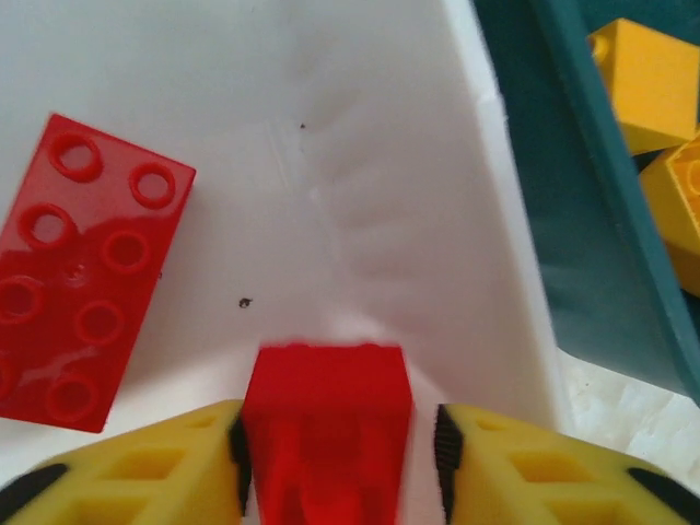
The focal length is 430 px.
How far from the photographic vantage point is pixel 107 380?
0.310 feet

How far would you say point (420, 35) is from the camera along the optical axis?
94 mm

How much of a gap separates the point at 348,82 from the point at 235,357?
0.274 ft

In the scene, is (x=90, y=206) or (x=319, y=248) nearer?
(x=90, y=206)

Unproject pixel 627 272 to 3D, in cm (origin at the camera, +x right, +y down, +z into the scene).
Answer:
(6.6, 0.2, 9.8)

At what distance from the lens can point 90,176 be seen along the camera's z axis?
0.301ft

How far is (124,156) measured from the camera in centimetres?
9.5

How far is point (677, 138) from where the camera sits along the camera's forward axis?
0.461 ft

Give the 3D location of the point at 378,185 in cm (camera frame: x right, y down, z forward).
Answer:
(1.0, -2.3, 12.2)

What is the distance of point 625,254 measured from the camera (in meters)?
0.096

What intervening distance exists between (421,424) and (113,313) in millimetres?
101

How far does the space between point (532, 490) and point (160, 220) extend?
88 millimetres

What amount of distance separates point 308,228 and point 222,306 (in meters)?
0.034

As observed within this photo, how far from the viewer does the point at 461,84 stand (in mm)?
89

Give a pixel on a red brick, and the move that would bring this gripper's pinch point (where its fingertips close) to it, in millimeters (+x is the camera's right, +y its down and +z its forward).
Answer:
(326, 420), offset (-4, -6, -15)

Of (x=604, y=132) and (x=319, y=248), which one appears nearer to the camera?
(x=604, y=132)

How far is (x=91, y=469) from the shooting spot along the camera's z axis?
63mm
